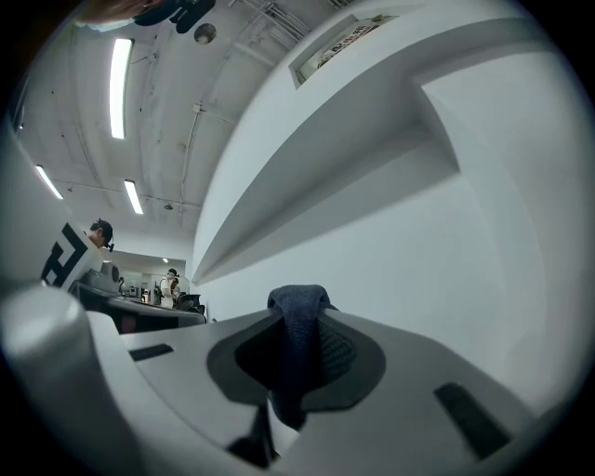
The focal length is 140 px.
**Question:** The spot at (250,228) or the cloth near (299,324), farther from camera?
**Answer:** the spot at (250,228)

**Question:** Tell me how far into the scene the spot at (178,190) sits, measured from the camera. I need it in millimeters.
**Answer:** ~2118 millimetres

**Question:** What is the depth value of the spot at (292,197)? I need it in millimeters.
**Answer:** ~423 millimetres

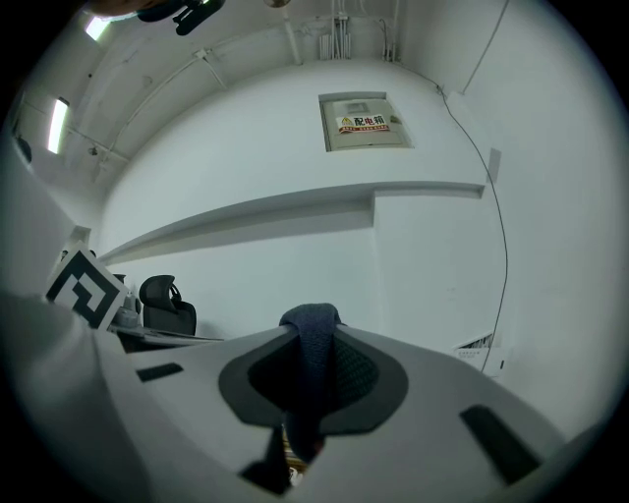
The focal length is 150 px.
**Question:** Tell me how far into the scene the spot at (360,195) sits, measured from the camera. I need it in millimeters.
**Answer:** ~666 millimetres

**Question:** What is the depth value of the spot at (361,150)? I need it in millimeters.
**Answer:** ~595 millimetres

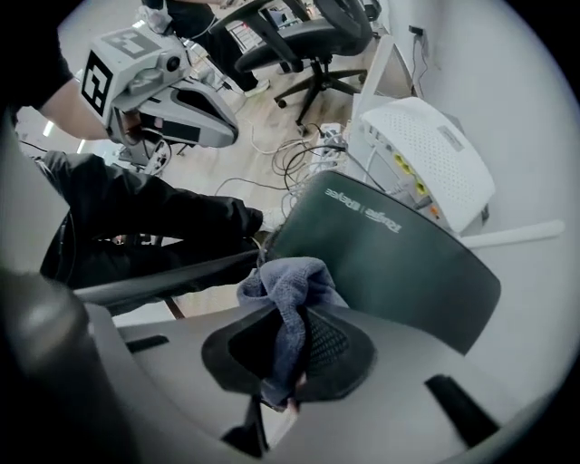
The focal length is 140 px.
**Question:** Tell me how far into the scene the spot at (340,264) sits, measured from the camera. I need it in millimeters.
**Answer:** ~109 millimetres

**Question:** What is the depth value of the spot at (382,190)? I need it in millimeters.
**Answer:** ~140 millimetres

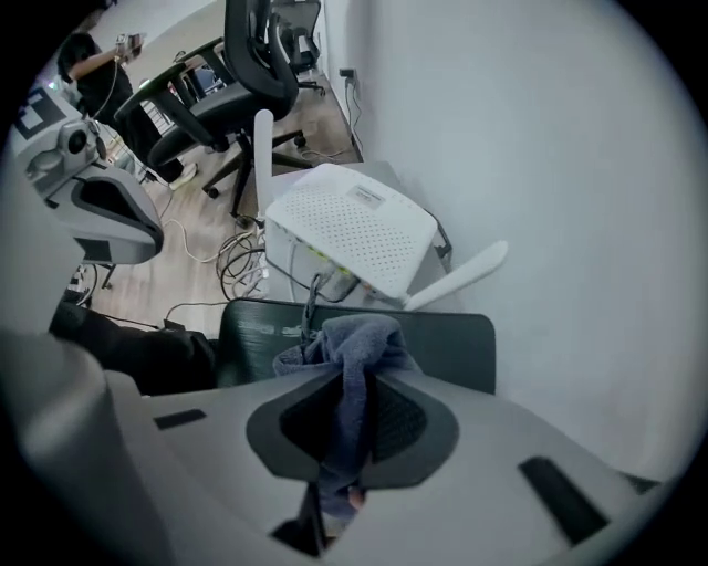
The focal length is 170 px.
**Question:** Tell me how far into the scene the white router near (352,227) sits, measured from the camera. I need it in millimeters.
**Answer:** ~168 millimetres

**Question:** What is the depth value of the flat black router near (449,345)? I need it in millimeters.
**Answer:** ~126 millimetres

